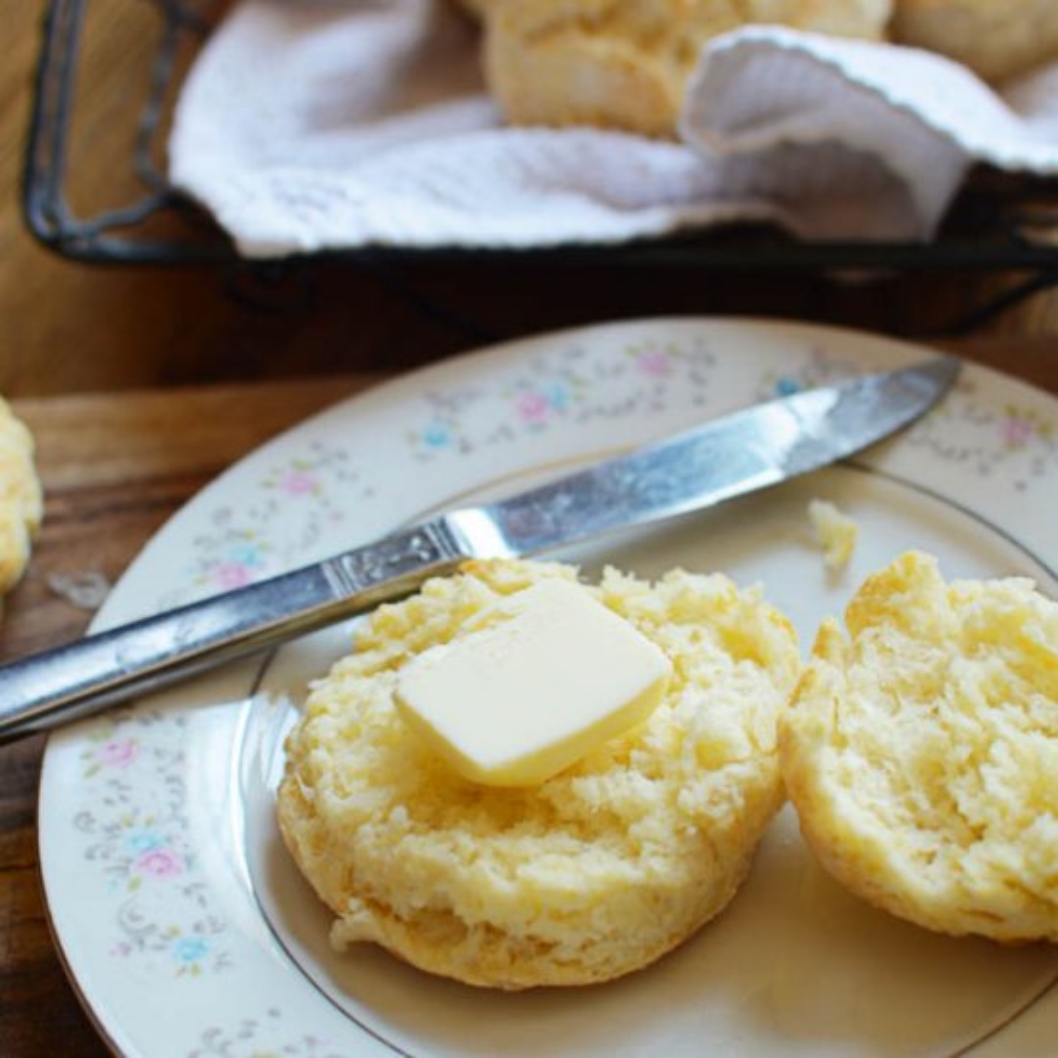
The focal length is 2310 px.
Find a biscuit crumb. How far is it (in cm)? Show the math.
Pixel: (833, 533)
Edge pixels: (820, 501), (845, 566)
Span in the image = √((845 − 820)² + (566 − 501)²) = 70 px
Physical span ≈ 1.1 cm
Distance from the camera = focal length × physical span / span in the image = 2310 × 1.1 / 70 = 36.3 cm
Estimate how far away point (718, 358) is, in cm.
38.7
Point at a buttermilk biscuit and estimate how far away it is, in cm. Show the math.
Pixel: (560, 831)
Edge pixels: (299, 862), (772, 728)
Span in the image = √((772 − 299)² + (862 − 728)²) = 492 px
Physical span ≈ 6.3 cm
Distance from the camera = focal length × physical span / span in the image = 2310 × 6.3 / 492 = 29.6 cm
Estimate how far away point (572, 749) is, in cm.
29.1
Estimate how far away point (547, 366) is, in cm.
38.8
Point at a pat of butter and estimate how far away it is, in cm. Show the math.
Pixel: (533, 687)
Edge pixels: (408, 724), (658, 649)
Span in the image = √((658 − 408)² + (724 − 649)²) = 261 px
Physical span ≈ 3.3 cm
Distance from the camera = focal length × physical span / span in the image = 2310 × 3.3 / 261 = 29.2 cm
